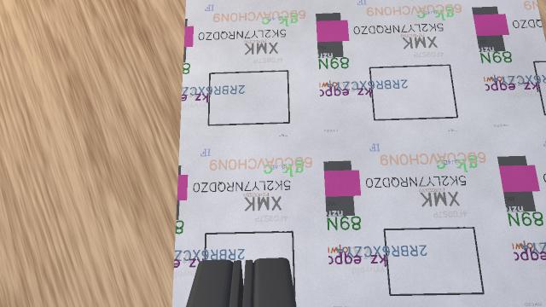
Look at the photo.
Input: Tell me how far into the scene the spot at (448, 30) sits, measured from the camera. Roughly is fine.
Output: 0.26 m.
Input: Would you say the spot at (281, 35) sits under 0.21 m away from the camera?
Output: No.
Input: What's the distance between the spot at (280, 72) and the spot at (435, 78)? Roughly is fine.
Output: 0.09 m.
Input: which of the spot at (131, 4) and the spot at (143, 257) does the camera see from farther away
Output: The spot at (131, 4).
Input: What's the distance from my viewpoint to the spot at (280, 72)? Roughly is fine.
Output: 0.26 m.
